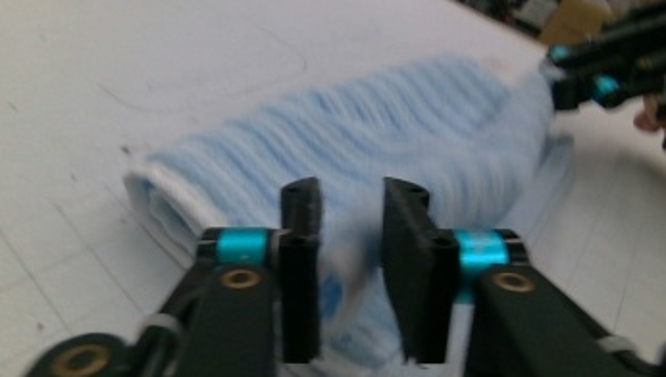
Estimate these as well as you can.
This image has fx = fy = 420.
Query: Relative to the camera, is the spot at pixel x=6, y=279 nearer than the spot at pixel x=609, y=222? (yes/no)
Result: Yes
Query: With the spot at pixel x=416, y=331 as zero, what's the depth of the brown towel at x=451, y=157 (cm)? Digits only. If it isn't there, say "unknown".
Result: unknown
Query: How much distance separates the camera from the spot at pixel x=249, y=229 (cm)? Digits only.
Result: 8.4
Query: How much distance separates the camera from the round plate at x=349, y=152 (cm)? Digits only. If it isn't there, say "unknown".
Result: unknown
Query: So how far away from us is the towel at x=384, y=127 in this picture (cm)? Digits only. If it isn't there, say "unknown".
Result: 23.8
